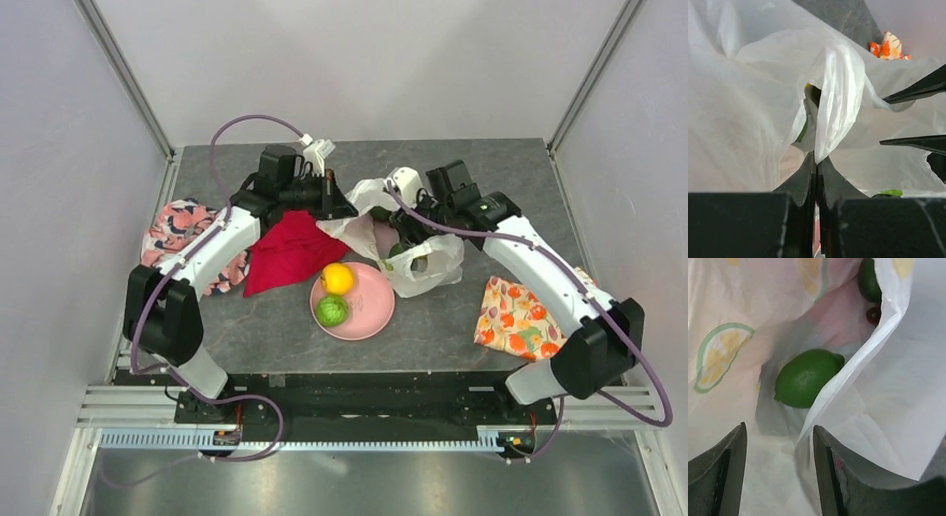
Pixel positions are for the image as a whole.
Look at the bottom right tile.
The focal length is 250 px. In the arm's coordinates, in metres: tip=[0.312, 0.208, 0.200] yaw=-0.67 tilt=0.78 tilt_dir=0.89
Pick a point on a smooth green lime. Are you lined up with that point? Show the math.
Smooth green lime: at (806, 377)
Where the gripper would land if it went straight down: (779, 403)
Error right in the picture ≈ 0.031 m
Error up in the picture ≈ 0.031 m
Picture right, in the arm's axes = (cos(yaw), sin(yaw)) = (cos(-0.67), sin(-0.67)) = (0.784, -0.621)
Picture up, in the arm's axes = (-sin(yaw), cos(yaw)) = (0.621, 0.784)
Move = error right × picture right + error up × picture up = 0.031 × (0.784, -0.621) + 0.031 × (0.621, 0.784) = (0.044, 0.005) m
Target = tip + move = (0.312, 0.208) + (0.044, 0.005) = (0.356, 0.213) m
Distance to move = √(0.044² + 0.005²) = 0.044 m
Lined up (within 0.02 m)? 0.044 ≥ 0.02, so no
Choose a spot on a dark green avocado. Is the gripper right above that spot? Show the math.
Dark green avocado: at (868, 278)
Where the gripper would land if it went straight down: (779, 403)
Error right in the picture ≈ 0.100 m
Error up in the picture ≈ 0.140 m
Picture right, in the arm's axes = (cos(yaw), sin(yaw)) = (cos(-0.67), sin(-0.67)) = (0.784, -0.621)
Picture up, in the arm's axes = (-sin(yaw), cos(yaw)) = (0.621, 0.784)
Move = error right × picture right + error up × picture up = 0.100 × (0.784, -0.621) + 0.140 × (0.621, 0.784) = (0.165, 0.048) m
Target = tip + move = (0.312, 0.208) + (0.165, 0.048) = (0.477, 0.256) m
Distance to move = √(0.165² + 0.048²) = 0.172 m
Lined up (within 0.02 m)? 0.172 ≥ 0.02, so no
